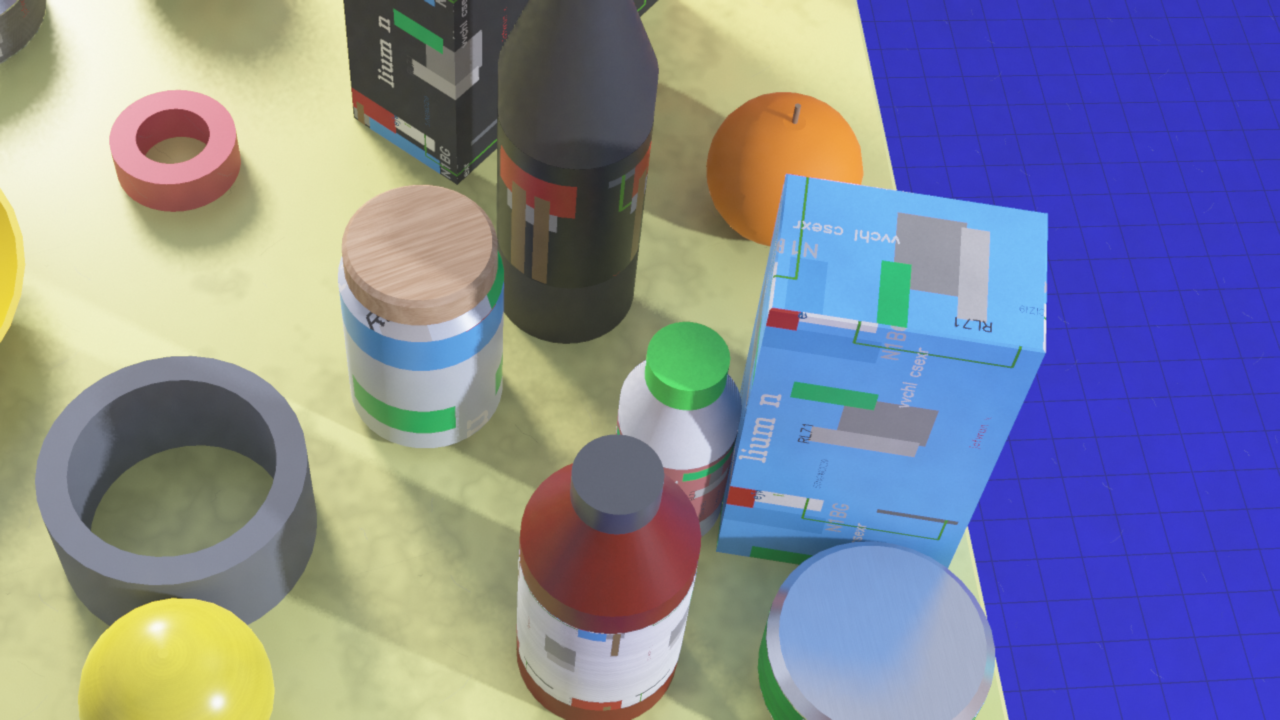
Q: Along the viewing direction, how far away is the jar at x=422, y=315, in millimetres? Leave out the unit.
A: 661
Q: Range to the box at x=882, y=369, in millimetres? Leave out the unit.
A: 603
Q: please estimate depth for the bottle at x=605, y=582
Answer in millimetres. Leave out the unit.
A: 596
Q: Depth to the surface at x=506, y=325, please. Answer in millimetres. Leave out the unit.
A: 776
